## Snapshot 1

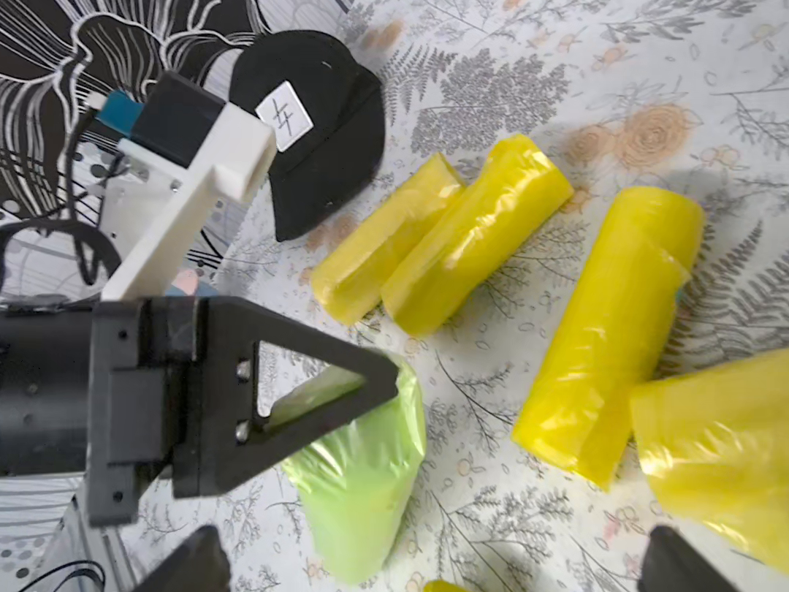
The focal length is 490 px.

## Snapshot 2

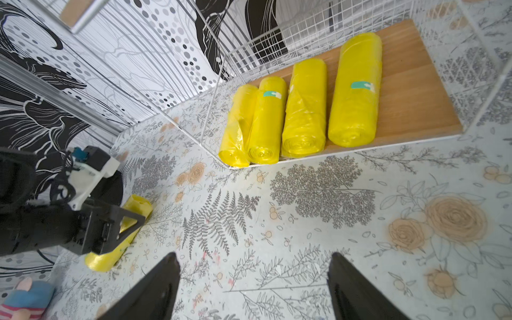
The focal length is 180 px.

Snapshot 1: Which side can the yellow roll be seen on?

right

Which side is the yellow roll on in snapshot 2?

right

